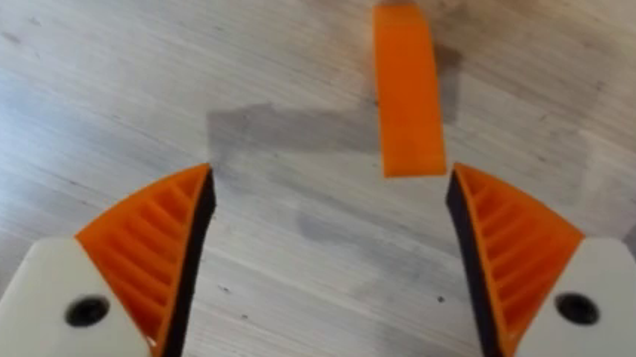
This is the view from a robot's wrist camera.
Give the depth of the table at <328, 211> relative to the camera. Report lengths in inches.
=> 11.1 in.
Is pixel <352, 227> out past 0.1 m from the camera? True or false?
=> True.
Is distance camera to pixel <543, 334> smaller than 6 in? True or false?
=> True.
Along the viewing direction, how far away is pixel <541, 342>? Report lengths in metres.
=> 0.111 m.
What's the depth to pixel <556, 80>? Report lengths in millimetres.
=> 247 mm.
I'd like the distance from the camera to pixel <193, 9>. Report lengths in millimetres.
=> 242 mm.
